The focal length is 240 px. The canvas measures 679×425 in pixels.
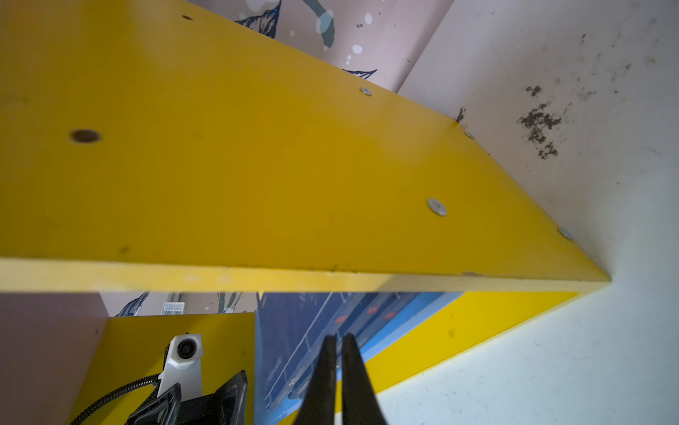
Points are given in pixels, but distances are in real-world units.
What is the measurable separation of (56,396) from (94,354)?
0.098m

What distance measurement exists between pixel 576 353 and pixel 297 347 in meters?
0.194

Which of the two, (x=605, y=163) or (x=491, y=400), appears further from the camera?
(x=491, y=400)

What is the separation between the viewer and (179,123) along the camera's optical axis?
0.272 feet

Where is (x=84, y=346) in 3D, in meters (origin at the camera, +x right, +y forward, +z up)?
(-0.379, 0.355, -0.191)

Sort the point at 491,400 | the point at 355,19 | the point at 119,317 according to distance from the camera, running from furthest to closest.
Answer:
the point at 119,317
the point at 355,19
the point at 491,400

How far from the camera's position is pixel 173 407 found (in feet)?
0.657

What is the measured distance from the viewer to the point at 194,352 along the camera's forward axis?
0.299m

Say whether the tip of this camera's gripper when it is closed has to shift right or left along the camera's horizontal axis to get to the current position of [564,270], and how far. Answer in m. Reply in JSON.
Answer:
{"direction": "right", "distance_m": 0.130}

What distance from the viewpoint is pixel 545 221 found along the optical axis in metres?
0.178

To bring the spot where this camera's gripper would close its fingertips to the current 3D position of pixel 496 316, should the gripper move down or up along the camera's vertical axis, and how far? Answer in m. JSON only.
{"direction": "down", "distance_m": 0.037}

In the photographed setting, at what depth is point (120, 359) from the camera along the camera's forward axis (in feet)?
1.309

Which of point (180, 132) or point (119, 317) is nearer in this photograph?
point (180, 132)

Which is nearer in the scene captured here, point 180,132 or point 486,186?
point 180,132

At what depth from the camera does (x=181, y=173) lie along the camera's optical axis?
0.069m

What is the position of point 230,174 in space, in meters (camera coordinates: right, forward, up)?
(-0.035, 0.077, 0.010)

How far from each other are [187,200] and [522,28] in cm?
31.6

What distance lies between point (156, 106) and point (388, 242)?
94 millimetres

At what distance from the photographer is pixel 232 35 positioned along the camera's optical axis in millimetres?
158

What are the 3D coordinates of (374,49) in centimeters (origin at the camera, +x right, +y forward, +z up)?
(5.5, 36.8, 23.0)

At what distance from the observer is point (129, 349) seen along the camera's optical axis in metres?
0.412

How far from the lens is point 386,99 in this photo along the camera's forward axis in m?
0.213

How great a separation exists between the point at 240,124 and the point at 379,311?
103 millimetres

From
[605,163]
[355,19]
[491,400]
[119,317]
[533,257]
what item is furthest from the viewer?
[119,317]

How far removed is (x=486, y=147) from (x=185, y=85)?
0.262 metres

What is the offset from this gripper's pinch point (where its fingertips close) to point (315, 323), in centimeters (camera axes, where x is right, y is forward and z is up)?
(-1.1, 3.4, -0.7)

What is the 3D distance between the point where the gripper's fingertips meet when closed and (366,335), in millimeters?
47
